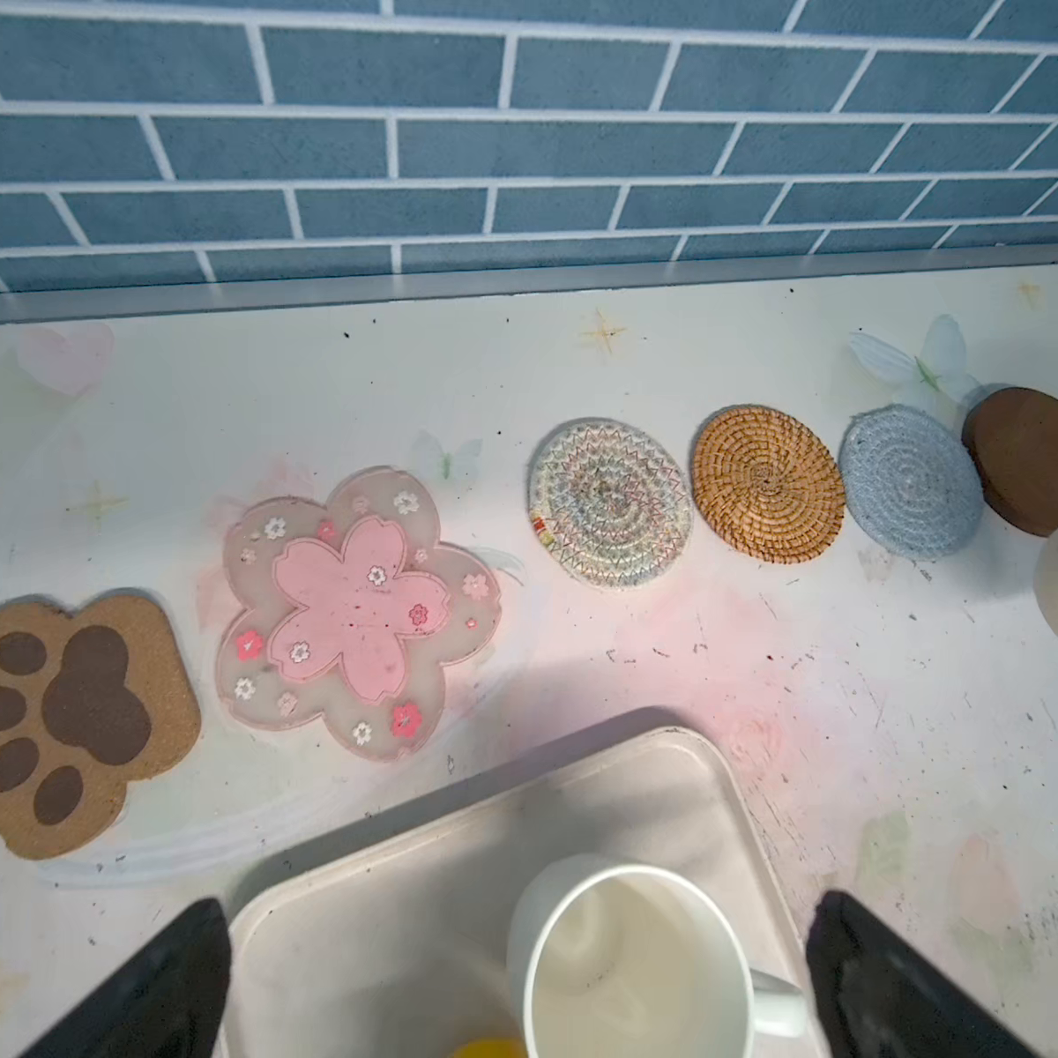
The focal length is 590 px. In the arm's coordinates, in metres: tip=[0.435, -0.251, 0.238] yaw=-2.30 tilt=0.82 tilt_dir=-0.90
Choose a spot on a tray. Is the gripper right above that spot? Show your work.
Tray: pixel (371, 945)
Where the gripper would land: (436, 835)
Error right in the picture ≈ -0.029 m
Error up in the picture ≈ -0.046 m
Picture right, in the arm's axes = (cos(yaw), sin(yaw)) = (cos(-2.30), sin(-2.30)) = (-0.666, -0.746)
Picture up, in the arm's axes = (-sin(yaw), cos(yaw)) = (0.746, -0.666)
Move = error right * picture right + error up * picture up = -0.029 * (-0.666, -0.746) + (-0.046) * (0.746, -0.666) = (-0.015, 0.052) m
Goal = tip + move = (0.435, -0.251) + (-0.015, 0.052) = (0.420, -0.199) m
Length of the move = sqrt((-0.015)^2 + 0.052^2) = 0.054 m
Lined up (within 0.02 m)? 0.054 >= 0.02, so no
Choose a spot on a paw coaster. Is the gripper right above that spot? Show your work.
Paw coaster: pixel (59, 714)
Where the gripper would land: (436, 835)
Error right in the picture ≈ -0.185 m
Error up in the picture ≈ 0.054 m
Picture right, in the arm's axes = (cos(yaw), sin(yaw)) = (cos(-2.30), sin(-2.30)) = (-0.666, -0.746)
Picture up, in the arm's axes = (-sin(yaw), cos(yaw)) = (0.746, -0.666)
Move = error right * picture right + error up * picture up = -0.185 * (-0.666, -0.746) + 0.054 * (0.746, -0.666) = (0.163, 0.102) m
Goal = tip + move = (0.435, -0.251) + (0.163, 0.102) = (0.598, -0.149) m
Length of the move = sqrt(0.163^2 + 0.102^2) = 0.192 m
Lined up (within 0.02 m)? 0.192 >= 0.02, so no
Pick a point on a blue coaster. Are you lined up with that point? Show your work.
Blue coaster: pixel (912, 479)
Where the gripper would land: (436, 835)
Error right in the picture ≈ 0.324 m
Error up in the picture ≈ 0.211 m
Picture right, in the arm's axes = (cos(yaw), sin(yaw)) = (cos(-2.30), sin(-2.30)) = (-0.666, -0.746)
Picture up, in the arm's axes = (-sin(yaw), cos(yaw)) = (0.746, -0.666)
Move = error right * picture right + error up * picture up = 0.324 * (-0.666, -0.746) + 0.211 * (0.746, -0.666) = (-0.058, -0.382) m
Goal = tip + move = (0.435, -0.251) + (-0.058, -0.382) = (0.377, -0.633) m
Length of the move = sqrt((-0.058)^2 + (-0.382)^2) = 0.386 m
Lined up (within 0.02 m)? 0.386 >= 0.02, so no
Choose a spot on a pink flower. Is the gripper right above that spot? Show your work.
Pink flower: pixel (353, 614)
Where the gripper would land: (436, 835)
Error right in the picture ≈ -0.049 m
Error up in the picture ≈ 0.106 m
Picture right, in the arm's axes = (cos(yaw), sin(yaw)) = (cos(-2.30), sin(-2.30)) = (-0.666, -0.746)
Picture up, in the arm's axes = (-sin(yaw), cos(yaw)) = (0.746, -0.666)
Move = error right * picture right + error up * picture up = -0.049 * (-0.666, -0.746) + 0.106 * (0.746, -0.666) = (0.112, -0.034) m
Goal = tip + move = (0.435, -0.251) + (0.112, -0.034) = (0.547, -0.285) m
Length of the move = sqrt(0.112^2 + (-0.034)^2) = 0.117 m
Lined up (within 0.02 m)? 0.117 >= 0.02, so no
